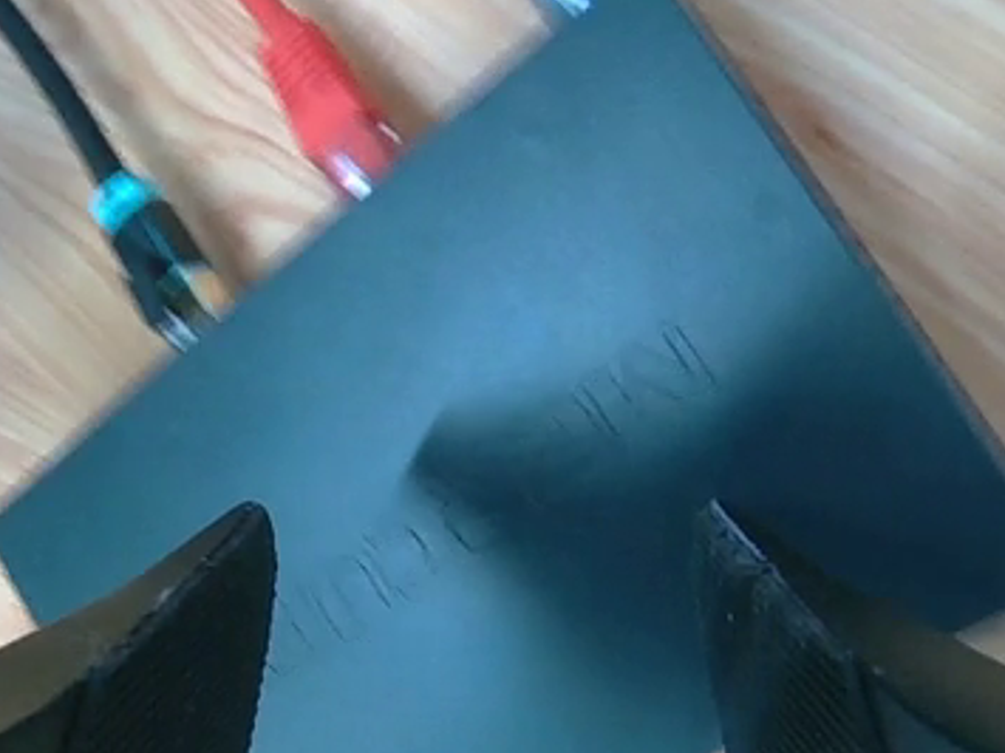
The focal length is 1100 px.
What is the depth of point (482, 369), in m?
0.160
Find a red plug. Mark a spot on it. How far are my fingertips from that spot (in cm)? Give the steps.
Where the fingertips would meet: at (486, 538), depth ≈ 14.9 cm
Red plug: at (346, 140), depth ≈ 17.5 cm
Ahead = object depth - fingertip depth = 17.5 - 14.9 = 2.6 cm
Right of the fingertips ≈ -2.2 cm
Down from the fingertips ≈ -6.0 cm
Straight-line distance = sqrt(ahead^2 + right^2 + down^2) = sqrt(2.6^2 + (-2.2)^2 + (-6.0)^2) = 6.9 cm
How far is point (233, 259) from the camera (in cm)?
20.6
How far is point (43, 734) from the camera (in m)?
0.076
